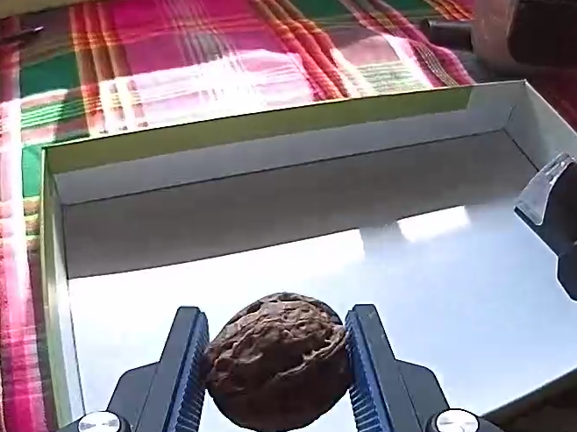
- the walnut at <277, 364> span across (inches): 1.2
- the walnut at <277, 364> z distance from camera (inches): 4.0
